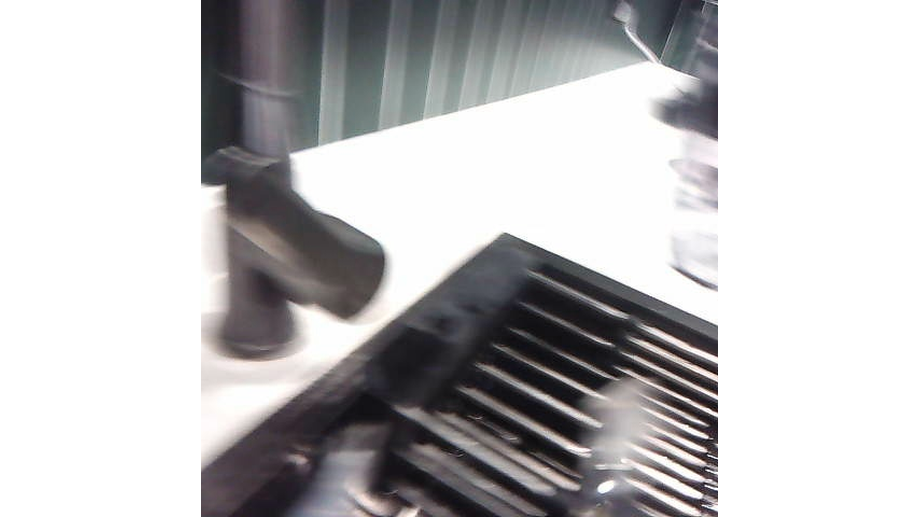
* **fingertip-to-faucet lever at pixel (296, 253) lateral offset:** left 8.8 centimetres
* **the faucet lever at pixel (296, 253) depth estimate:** 21.2 centimetres
